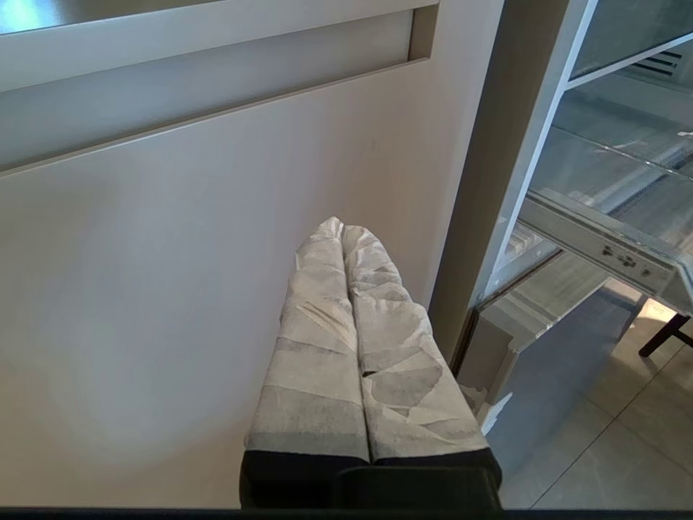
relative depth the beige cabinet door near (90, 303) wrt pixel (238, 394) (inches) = -5.2
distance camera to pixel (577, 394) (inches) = 42.4
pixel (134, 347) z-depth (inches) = 10.5
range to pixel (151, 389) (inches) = 11.6
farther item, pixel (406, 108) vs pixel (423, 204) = pixel (423, 204)
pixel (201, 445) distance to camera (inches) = 14.6
